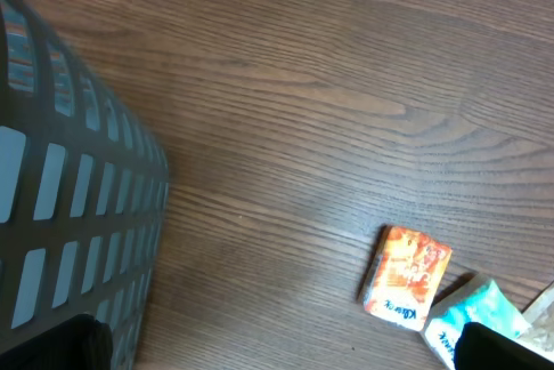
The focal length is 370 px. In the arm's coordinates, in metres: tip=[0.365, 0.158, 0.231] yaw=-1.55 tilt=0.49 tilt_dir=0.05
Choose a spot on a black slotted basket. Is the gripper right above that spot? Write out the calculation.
Black slotted basket: at (41, 203)
Where the gripper would land: (283, 253)
Offset right in the image ≈ -0.079 m
Offset up in the image ≈ 0.035 m
Image right, in the arm's axes = (cos(yaw), sin(yaw)) = (cos(-1.55), sin(-1.55)) = (0.021, -1.000)
Image up, in the arm's axes = (-sin(yaw), cos(yaw)) = (1.000, 0.021)
Move = offset right · image right + offset up · image up = -0.079 · (0.021, -1.000) + 0.035 · (1.000, 0.021) = (0.033, 0.080) m
Target = tip + move = (0.365, 0.158) + (0.033, 0.080) = (0.398, 0.238) m
Length of the move = √(0.033² + 0.080²) = 0.087 m
Lined up (within 0.02 m)? 0.087 ≥ 0.02, so no
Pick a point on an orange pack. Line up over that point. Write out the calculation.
Orange pack: at (410, 257)
Where the gripper would land: (283, 253)
Offset right in the image ≈ 0.105 m
Offset up in the image ≈ 0.000 m
Image right, in the arm's axes = (cos(yaw), sin(yaw)) = (cos(-1.55), sin(-1.55)) = (0.021, -1.000)
Image up, in the arm's axes = (-sin(yaw), cos(yaw)) = (1.000, 0.021)
Move = offset right · image right + offset up · image up = 0.105 · (0.021, -1.000) + 0.000 · (1.000, 0.021) = (0.002, -0.105) m
Target = tip + move = (0.365, 0.158) + (0.002, -0.105) = (0.367, 0.053) m
Length of the move = √(0.002² + (-0.105)²) = 0.105 m
Already lined up (within 0.02 m)? 0.105 ≥ 0.02, so no
